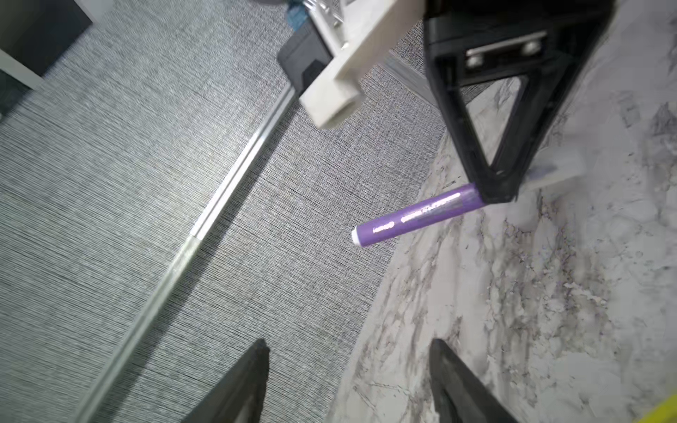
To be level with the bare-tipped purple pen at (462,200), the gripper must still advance 6.6 cm.
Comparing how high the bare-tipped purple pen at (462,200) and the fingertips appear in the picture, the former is higher.
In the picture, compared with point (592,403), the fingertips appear higher.
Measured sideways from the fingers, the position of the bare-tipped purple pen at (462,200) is 6.8 cm to the right.
